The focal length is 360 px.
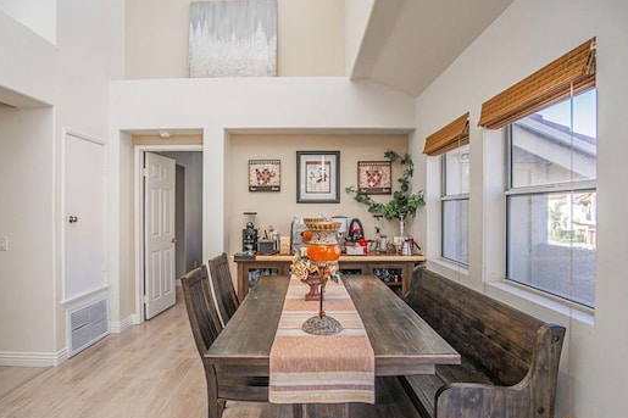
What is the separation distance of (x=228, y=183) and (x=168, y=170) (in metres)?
1.17

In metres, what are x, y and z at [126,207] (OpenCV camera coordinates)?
(-2.19, -0.01, 3.99)

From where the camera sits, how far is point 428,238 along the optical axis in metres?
3.77

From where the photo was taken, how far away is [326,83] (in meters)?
3.92

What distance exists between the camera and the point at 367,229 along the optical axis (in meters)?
4.32

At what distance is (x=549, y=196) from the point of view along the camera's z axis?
2073 mm

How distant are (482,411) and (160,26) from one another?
198 inches

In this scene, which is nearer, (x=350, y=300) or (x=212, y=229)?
(x=350, y=300)

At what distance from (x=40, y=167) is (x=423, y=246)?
12.2ft

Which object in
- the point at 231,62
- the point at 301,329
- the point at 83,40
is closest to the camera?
the point at 301,329

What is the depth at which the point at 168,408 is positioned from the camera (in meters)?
2.33

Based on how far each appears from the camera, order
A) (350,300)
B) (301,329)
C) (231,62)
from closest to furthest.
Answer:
1. (301,329)
2. (350,300)
3. (231,62)

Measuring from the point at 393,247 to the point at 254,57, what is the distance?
2.79 meters

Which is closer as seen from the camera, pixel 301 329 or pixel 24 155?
pixel 301 329

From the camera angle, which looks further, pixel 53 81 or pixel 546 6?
pixel 53 81

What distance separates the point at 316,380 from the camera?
145 cm

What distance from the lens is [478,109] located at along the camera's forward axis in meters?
2.61

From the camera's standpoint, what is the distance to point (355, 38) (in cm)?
336

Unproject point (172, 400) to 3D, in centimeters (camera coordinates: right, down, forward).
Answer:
(-101, 137, 244)

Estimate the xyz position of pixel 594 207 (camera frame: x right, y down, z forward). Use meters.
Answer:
(1.23, 0.00, 1.68)

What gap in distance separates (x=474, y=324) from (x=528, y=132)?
121cm

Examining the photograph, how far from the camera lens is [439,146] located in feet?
10.6

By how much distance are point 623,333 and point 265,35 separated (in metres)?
4.28
